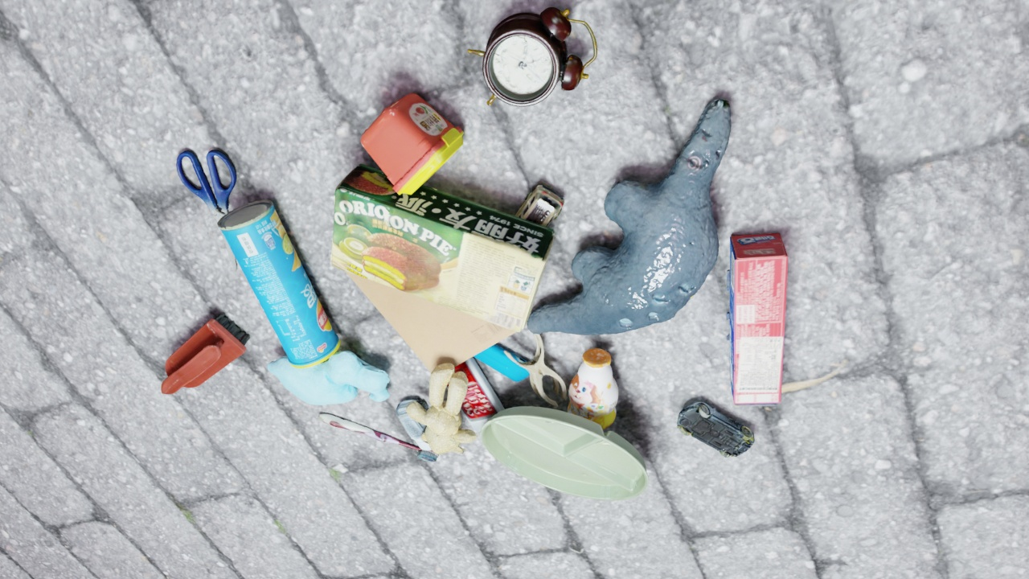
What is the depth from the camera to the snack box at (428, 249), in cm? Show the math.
Edges: (333, 212), (539, 283)
Real span across the line of sight ≈ 24.5 cm
Apparent span = √((539 − 333)² + (283 − 212)²) = 218 px
Focal length ≈ 740 px
Distance = focal length × real span ÷ apparent span = 740 × 24.5 ÷ 218 = 83.2 cm
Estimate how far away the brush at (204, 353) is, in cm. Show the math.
Edges: (161, 392), (244, 330)
Real span across the line of sight ≈ 14.4 cm
Apparent span = √((244 − 161)² + (392 − 330)²) = 104 px
Distance = focal length × real span ÷ apparent span = 740 × 14.4 ÷ 104 = 102.5 cm
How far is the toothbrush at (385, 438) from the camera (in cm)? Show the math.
Edges: (319, 414), (437, 458)
Real span across the line of sight ≈ 18.5 cm
Apparent span = √((437 − 319)² + (458 − 414)²) = 126 px
Distance = focal length × real span ÷ apparent span = 740 × 18.5 ÷ 126 = 108.7 cm
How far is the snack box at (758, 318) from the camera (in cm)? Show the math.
Edges: (758, 234), (758, 404)
Real span across the line of sight ≈ 19.5 cm
Apparent span = 404 − 234 = 170 px
Distance = focal length × real span ÷ apparent span = 740 × 19.5 ÷ 170 = 84.9 cm
